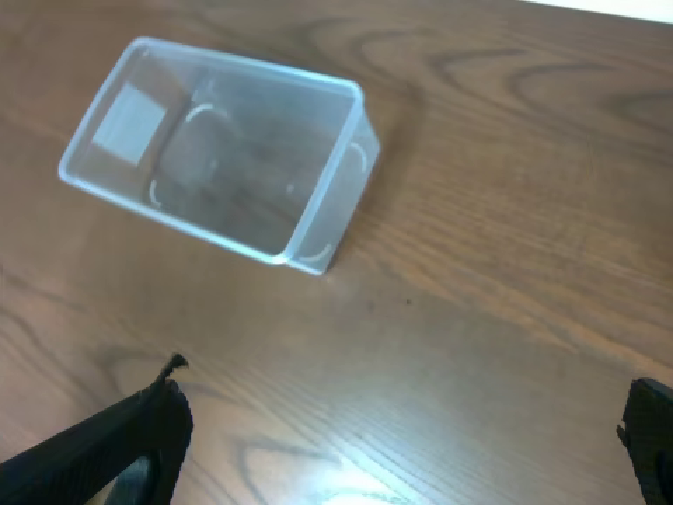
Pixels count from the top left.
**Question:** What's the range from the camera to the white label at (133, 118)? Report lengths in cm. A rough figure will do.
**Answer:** 53 centimetres

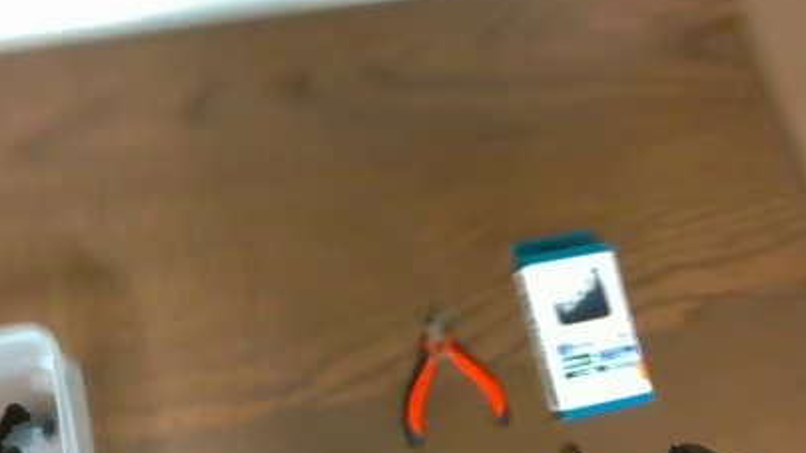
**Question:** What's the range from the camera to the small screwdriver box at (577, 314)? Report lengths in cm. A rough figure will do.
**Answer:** 52 centimetres

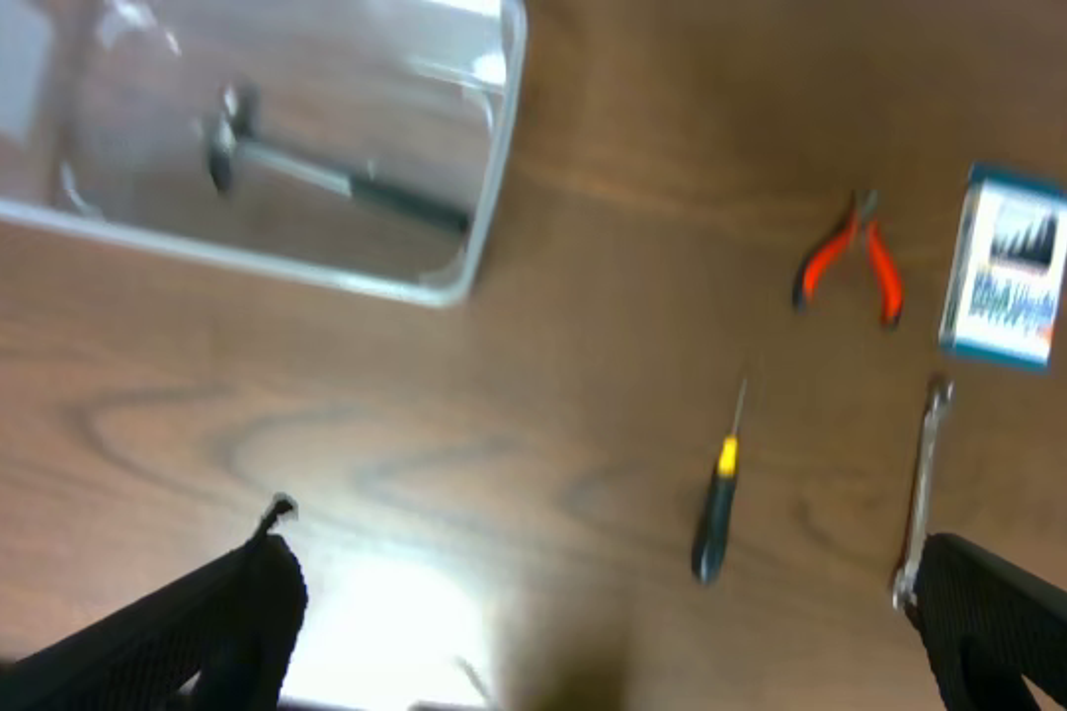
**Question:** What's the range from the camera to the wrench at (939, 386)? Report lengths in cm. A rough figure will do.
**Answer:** 48 centimetres

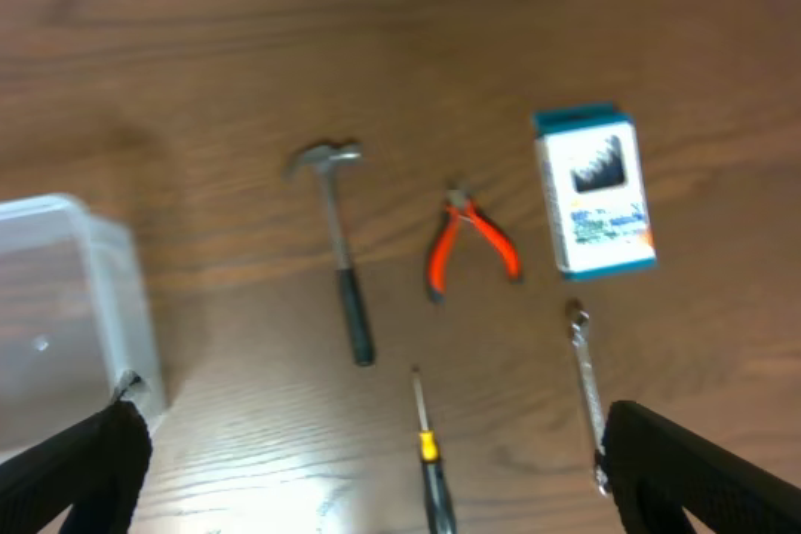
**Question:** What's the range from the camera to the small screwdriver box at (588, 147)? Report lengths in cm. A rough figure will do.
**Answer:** 40 centimetres

